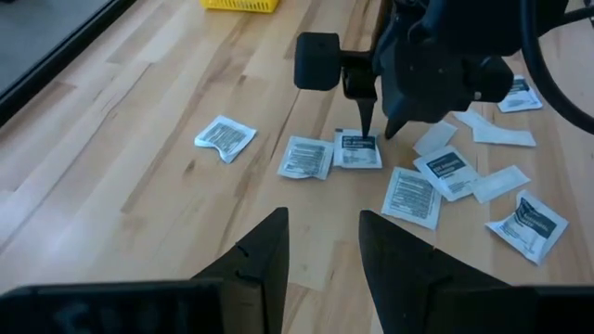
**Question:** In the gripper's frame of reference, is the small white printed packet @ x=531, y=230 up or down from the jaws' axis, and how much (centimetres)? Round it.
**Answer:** You'd move 9 centimetres down.

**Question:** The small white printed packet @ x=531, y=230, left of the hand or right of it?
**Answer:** I'm going with right.

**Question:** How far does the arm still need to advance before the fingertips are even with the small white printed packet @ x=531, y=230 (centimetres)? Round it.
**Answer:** 13 centimetres or so.

